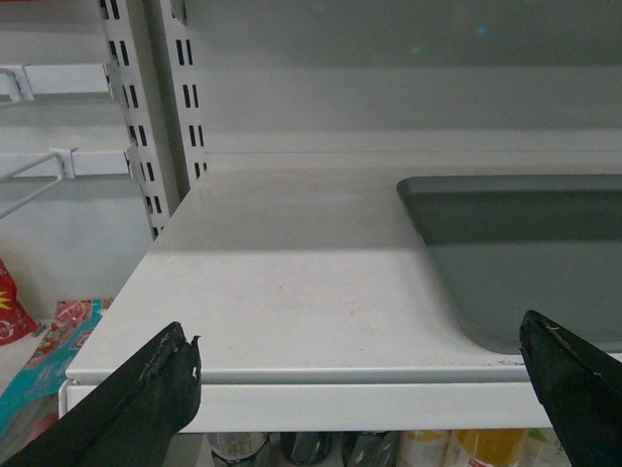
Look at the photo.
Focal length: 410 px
Question: Does point x=35, y=327 fall at a range of less than 400 millimetres from the camera? Return JSON.
Answer: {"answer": false}

Question: Looking at this photo, what's the depth of point x=198, y=213 in mm? Return JSON.
Answer: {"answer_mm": 436}

Question: What's the depth of point x=455, y=325 in this frame in mm? Return JSON.
Answer: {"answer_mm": 271}

